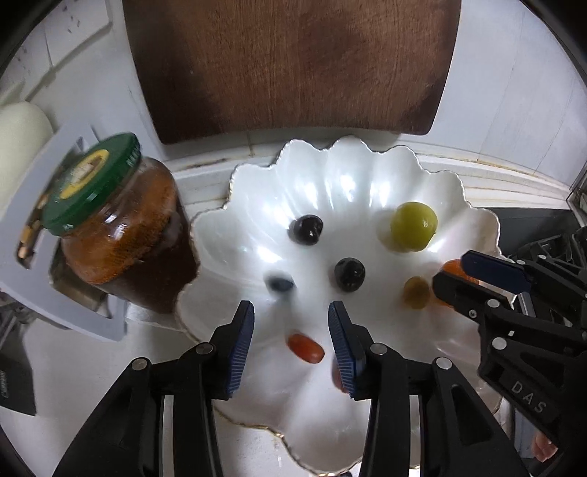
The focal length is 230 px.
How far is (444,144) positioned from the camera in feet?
0.748

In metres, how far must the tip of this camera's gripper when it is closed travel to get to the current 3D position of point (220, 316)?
0.051

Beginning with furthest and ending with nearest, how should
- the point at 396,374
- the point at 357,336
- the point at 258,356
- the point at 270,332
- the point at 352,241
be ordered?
the point at 352,241 > the point at 270,332 > the point at 258,356 > the point at 357,336 > the point at 396,374

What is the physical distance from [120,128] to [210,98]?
12.2cm

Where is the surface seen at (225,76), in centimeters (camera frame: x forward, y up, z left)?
(13.0, 13.2, 5.0)

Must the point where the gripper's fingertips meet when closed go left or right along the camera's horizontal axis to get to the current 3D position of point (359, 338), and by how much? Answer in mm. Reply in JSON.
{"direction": "right", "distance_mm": 28}

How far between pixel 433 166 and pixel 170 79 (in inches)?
12.47

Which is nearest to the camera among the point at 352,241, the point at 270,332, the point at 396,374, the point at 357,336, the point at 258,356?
the point at 396,374

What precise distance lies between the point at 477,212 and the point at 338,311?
195 millimetres

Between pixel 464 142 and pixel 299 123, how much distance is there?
0.247 metres

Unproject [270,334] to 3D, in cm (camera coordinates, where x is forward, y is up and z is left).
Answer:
(16.8, -6.7, 1.6)

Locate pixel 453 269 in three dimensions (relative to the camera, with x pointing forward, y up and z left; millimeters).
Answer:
(161, -18, -144)

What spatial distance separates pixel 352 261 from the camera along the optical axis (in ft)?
0.593

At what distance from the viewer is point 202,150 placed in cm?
22.1

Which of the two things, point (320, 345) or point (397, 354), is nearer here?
point (397, 354)

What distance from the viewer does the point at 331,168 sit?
0.223 metres

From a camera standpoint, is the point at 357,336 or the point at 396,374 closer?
the point at 396,374

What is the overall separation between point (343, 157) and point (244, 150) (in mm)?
108

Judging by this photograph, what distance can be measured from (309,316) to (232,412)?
10.4cm

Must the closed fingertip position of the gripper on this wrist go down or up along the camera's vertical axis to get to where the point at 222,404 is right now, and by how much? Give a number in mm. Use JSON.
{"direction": "down", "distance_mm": 47}

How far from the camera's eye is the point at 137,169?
104mm

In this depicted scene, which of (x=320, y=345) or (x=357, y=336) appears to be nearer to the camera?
(x=357, y=336)

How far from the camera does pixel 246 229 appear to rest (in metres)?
0.189

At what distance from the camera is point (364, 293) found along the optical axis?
19.1 cm

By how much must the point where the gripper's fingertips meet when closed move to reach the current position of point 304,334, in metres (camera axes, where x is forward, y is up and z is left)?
(0.040, -0.033, -0.011)

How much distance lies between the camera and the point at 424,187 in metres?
0.210

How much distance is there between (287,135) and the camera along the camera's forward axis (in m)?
0.217
